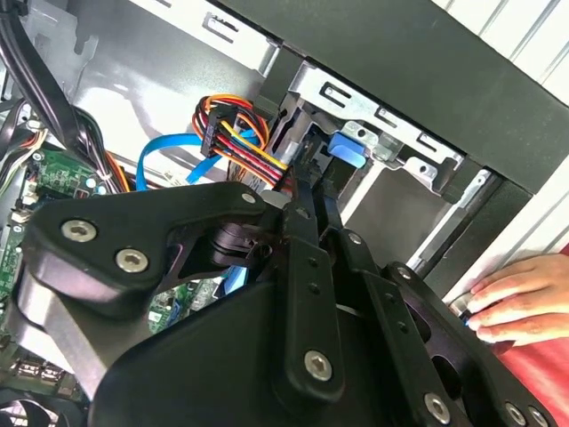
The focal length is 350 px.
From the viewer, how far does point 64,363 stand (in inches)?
2.91

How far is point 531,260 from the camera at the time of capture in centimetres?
40.5

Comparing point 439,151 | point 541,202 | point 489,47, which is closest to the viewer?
point 489,47

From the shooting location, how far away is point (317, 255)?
98mm

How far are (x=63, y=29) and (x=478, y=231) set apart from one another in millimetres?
253

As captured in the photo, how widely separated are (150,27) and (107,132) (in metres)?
0.093

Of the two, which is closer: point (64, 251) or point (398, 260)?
point (64, 251)

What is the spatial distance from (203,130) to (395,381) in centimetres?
12.8

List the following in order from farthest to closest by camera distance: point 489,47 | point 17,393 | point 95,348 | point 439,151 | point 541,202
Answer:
1. point 541,202
2. point 17,393
3. point 439,151
4. point 489,47
5. point 95,348

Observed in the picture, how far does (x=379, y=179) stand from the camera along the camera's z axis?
27.5 cm

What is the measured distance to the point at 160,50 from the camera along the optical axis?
0.270 metres

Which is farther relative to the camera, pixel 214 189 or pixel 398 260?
pixel 398 260

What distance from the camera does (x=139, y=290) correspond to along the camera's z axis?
2.68 inches

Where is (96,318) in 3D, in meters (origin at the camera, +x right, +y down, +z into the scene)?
(-0.037, 0.021, 0.069)

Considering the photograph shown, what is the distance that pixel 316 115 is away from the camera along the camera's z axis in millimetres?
156

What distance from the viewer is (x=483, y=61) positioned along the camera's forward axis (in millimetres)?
129

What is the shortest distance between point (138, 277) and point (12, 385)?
1.298 feet

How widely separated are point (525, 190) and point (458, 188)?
3.1cm

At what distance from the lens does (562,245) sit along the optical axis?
0.413 meters

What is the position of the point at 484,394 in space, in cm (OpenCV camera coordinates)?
(4.9, 4.4, 8.4)

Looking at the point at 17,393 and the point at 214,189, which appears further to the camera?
the point at 17,393

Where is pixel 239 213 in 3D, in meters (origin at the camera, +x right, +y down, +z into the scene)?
(-0.013, 0.001, 0.107)

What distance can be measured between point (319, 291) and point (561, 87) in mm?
369
